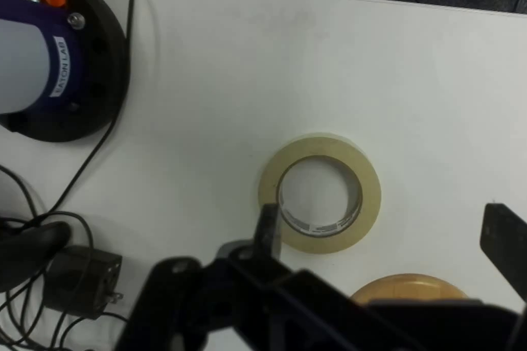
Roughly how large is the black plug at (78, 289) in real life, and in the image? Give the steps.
True span ≈ 6.7 cm
Edge pixels: (73, 315), (87, 247)
Apparent span = √((87 − 73)² + (315 − 247)²) = 69 px
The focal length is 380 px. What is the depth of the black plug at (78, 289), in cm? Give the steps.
Distance from the camera = focal length × true span ÷ apparent span = 380 × 6.7 ÷ 69 = 36.9 cm
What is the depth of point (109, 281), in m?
0.393
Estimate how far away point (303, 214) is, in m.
0.384
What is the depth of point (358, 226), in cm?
36.8
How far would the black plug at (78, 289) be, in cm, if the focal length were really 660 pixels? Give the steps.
Distance from the camera = focal length × true span ÷ apparent span = 660 × 6.7 ÷ 69 = 64.1 cm
